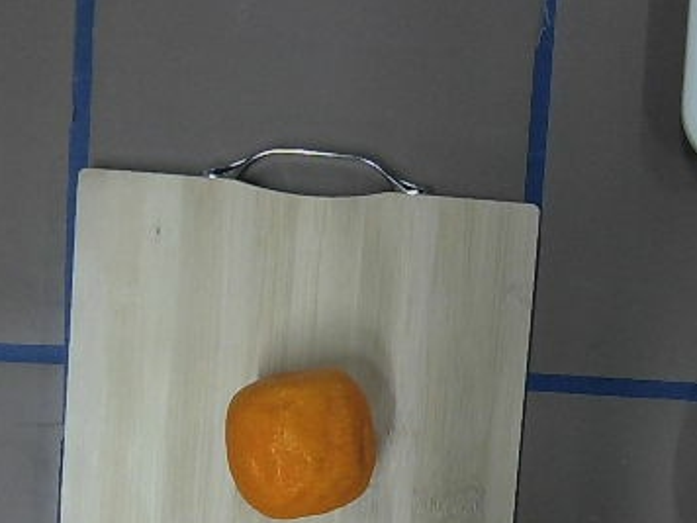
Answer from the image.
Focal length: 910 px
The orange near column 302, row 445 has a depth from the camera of 0.42m.
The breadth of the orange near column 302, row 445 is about 0.07m.
